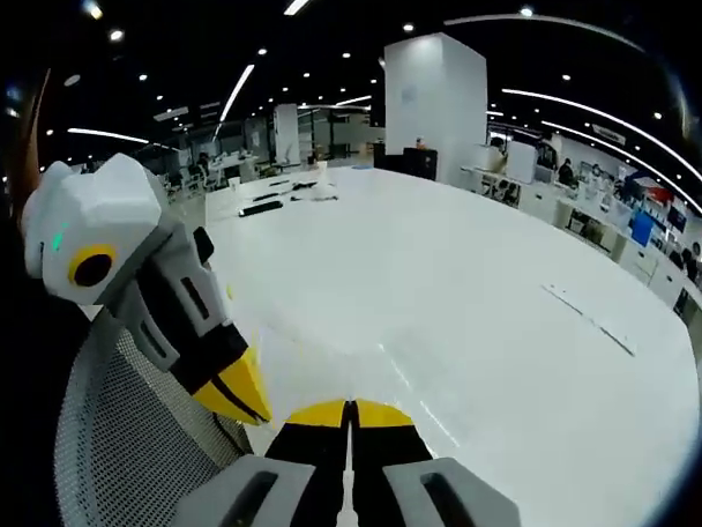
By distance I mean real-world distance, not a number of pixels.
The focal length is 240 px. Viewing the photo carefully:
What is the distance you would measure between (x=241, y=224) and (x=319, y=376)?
1.981 ft

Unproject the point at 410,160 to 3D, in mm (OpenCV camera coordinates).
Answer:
(688, -1210, 2603)

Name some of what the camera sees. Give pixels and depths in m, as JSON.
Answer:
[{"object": "shared white table", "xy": [497, 333], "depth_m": 0.312}]

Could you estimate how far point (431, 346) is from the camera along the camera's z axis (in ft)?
0.988

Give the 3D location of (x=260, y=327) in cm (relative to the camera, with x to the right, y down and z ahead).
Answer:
(-13.4, 9.3, 33.4)

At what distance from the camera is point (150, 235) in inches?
3.63

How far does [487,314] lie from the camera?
34.9 centimetres

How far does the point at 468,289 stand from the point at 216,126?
711.7cm

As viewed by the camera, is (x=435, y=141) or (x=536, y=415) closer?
(x=536, y=415)

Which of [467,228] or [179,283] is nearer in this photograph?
[179,283]

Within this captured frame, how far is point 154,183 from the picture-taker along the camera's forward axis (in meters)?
0.097

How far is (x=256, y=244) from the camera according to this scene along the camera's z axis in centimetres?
58.5

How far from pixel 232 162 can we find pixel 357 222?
4778 mm

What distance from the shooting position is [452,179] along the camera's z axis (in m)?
2.607

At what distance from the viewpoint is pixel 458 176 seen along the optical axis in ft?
8.576

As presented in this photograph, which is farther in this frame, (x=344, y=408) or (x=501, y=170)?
(x=501, y=170)

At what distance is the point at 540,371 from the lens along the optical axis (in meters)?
0.239

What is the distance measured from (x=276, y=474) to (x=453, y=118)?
3.133 m
